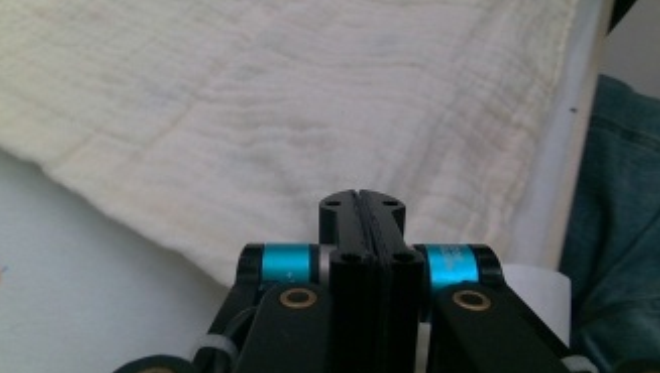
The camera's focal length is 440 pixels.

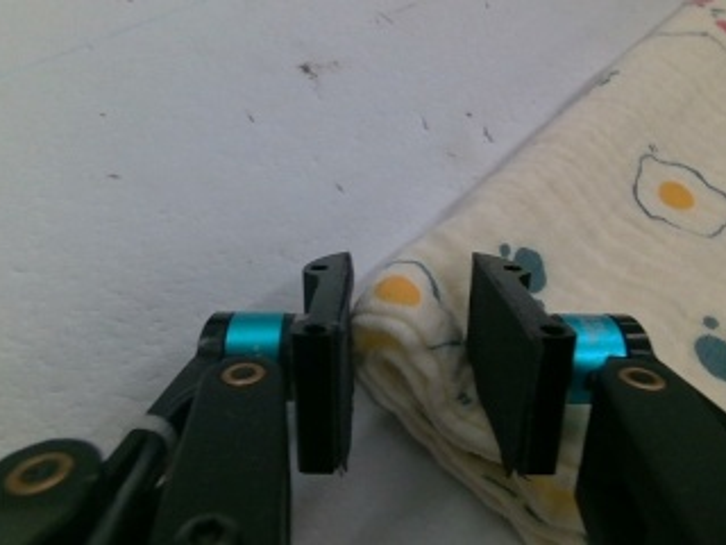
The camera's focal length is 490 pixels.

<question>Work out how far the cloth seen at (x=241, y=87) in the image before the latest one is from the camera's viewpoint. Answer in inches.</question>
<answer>7.2</answer>
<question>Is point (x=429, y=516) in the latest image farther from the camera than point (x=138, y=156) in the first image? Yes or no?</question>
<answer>no</answer>
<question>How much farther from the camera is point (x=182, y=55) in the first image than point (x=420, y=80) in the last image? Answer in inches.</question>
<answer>1.3</answer>
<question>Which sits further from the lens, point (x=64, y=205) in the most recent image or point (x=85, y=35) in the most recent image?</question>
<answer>point (x=85, y=35) in the most recent image</answer>
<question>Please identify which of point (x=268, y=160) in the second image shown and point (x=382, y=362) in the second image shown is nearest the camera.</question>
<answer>point (x=382, y=362) in the second image shown</answer>
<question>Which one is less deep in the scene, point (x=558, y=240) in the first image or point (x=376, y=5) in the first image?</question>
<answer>point (x=558, y=240) in the first image</answer>
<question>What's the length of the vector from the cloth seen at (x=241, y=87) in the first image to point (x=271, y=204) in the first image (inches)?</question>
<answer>2.4</answer>
